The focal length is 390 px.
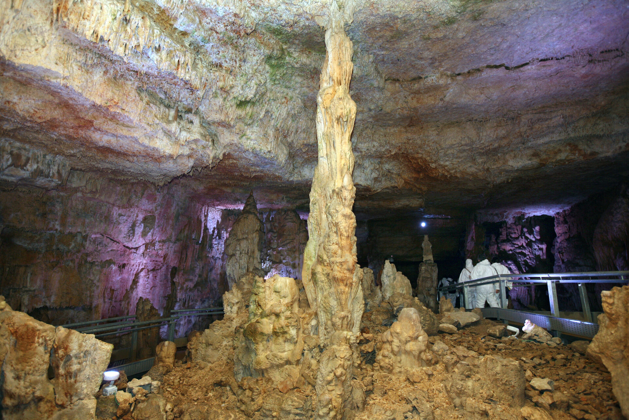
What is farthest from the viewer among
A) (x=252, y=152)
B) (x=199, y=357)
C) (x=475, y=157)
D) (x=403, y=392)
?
(x=475, y=157)

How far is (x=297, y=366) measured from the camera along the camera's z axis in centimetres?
587

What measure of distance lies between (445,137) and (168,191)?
8.59 meters

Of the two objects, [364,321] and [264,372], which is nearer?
[264,372]

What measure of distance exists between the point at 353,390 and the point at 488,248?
15.2 meters

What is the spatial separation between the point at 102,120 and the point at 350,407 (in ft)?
21.7

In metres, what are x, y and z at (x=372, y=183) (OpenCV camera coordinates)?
(1.85, -0.82, 12.41)

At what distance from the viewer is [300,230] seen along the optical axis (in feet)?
50.4

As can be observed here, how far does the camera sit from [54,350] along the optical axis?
15.0ft

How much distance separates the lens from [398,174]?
40.8 feet

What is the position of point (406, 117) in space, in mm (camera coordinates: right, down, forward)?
(2378, -2395, 10148)

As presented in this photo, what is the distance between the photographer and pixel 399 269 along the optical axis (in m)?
21.8

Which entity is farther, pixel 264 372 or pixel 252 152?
pixel 252 152

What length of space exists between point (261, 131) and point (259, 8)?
2985 millimetres

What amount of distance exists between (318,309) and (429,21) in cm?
541

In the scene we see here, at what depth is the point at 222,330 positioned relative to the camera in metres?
7.31

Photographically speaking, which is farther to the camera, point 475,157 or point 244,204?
point 244,204

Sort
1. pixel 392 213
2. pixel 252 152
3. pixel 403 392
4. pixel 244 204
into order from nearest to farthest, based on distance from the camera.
pixel 403 392 < pixel 252 152 < pixel 244 204 < pixel 392 213

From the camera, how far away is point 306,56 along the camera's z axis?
802 centimetres

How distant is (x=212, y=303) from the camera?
603 inches

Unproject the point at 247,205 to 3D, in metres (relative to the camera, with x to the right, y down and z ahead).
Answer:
(-2.26, -0.16, 13.25)

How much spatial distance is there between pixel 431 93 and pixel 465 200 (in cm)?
718

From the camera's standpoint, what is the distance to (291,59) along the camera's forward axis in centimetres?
802
